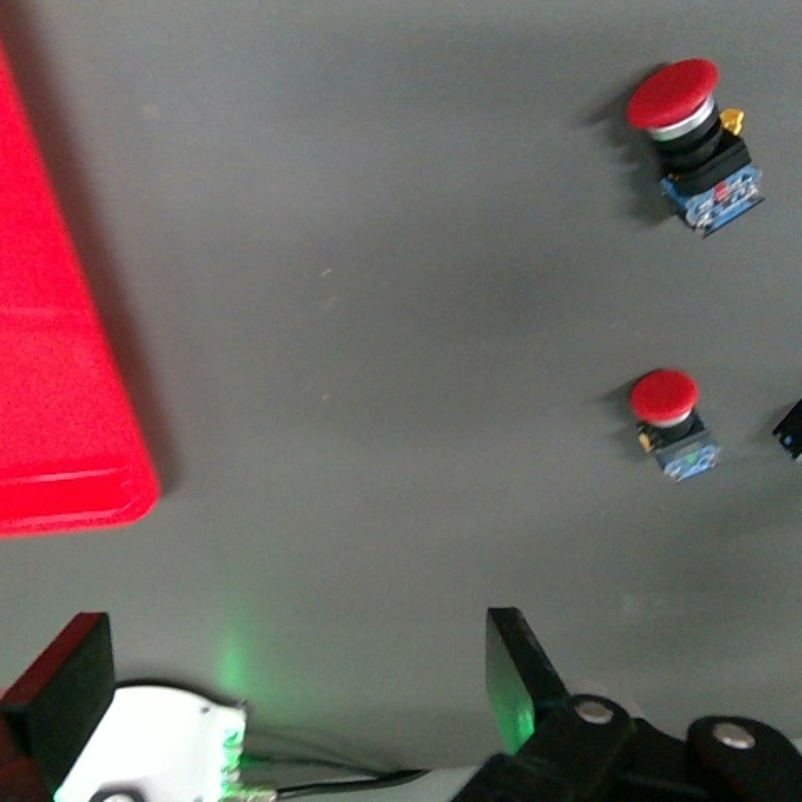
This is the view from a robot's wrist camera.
> In order to align with the red-capped button at (674, 92), should the arm translate left or right?
Right
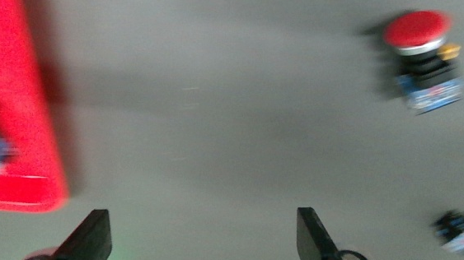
> In order to align with the red-capped button at (415, 29), should the arm translate left or right?
Right
